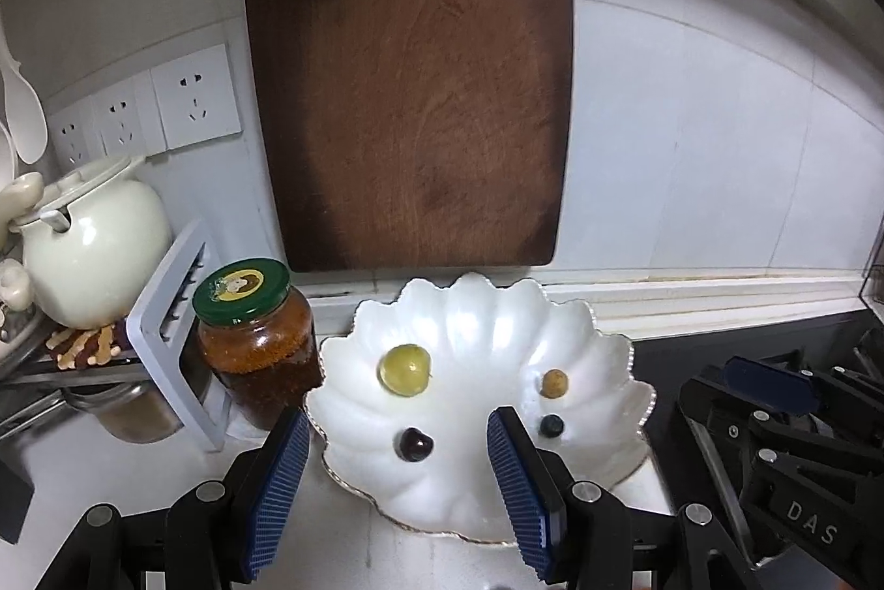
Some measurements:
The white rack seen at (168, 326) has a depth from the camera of 29 centimetres.
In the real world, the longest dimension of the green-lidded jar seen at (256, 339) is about 13 centimetres.
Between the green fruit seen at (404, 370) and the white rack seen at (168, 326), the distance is 21 centimetres.
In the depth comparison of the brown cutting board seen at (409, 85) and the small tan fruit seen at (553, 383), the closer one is the brown cutting board.
